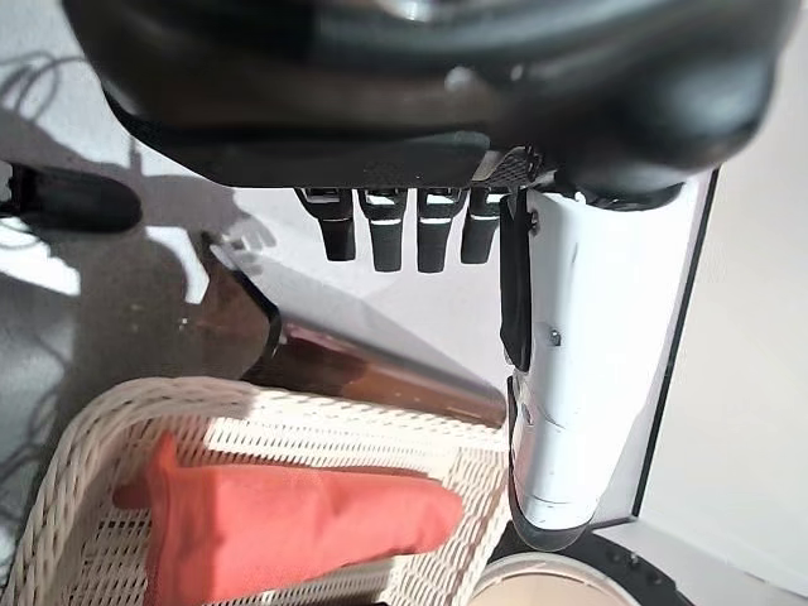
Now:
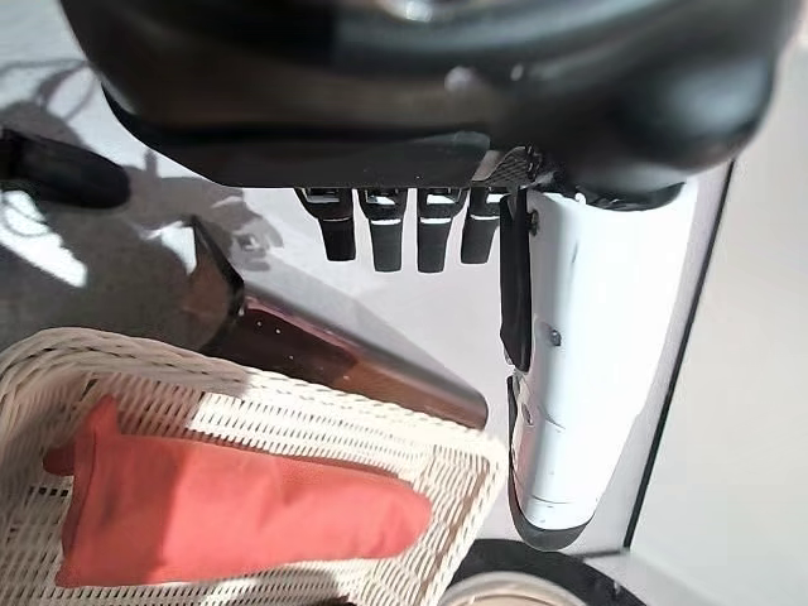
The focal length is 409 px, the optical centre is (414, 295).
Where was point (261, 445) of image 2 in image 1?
[304, 460]
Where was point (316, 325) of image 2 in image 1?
[346, 344]
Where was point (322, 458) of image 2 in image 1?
[359, 467]
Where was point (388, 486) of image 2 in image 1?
[422, 488]
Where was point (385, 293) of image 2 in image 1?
[391, 292]
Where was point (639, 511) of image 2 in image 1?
[645, 483]
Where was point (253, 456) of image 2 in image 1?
[299, 473]
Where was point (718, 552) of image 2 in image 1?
[721, 513]
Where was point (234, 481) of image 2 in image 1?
[288, 499]
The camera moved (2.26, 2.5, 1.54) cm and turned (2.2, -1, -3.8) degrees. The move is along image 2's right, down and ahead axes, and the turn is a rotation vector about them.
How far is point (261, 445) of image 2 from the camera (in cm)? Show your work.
Match in image 1: (304, 460)
Lens distortion: small
With the camera's turn undone = (304, 460) rotated by (-2.2, 1, 3.8) degrees = (299, 470)
Shift in x = 299 − 261 = 38 px
Pixels from centre = 299 − 414 = -115 px
Depth = (focal length × move right − pixels from centre × move ahead) / shift = (409 × 2.26 − (-115) × 1.54) / 38 = (924.34 − (-177.1)) / 38 = 1101.44 / 38 = 29.0 cm
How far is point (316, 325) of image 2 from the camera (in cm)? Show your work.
Match in image 1: (346, 344)
Lens distortion: small
With the camera's turn undone = (346, 344) rotated by (-2.2, 1, 3.8) degrees = (349, 355)
Shift in x = 349 − 316 = 33 px
Pixels from centre = 349 − 414 = -65 px
Depth = (focal length × move right − pixels from centre × move ahead) / shift = (409 × 2.26 − (-65) × 1.54) / 33 = (924.34 − (-100.1)) / 33 = 1024.44 / 33 = 31.0 cm
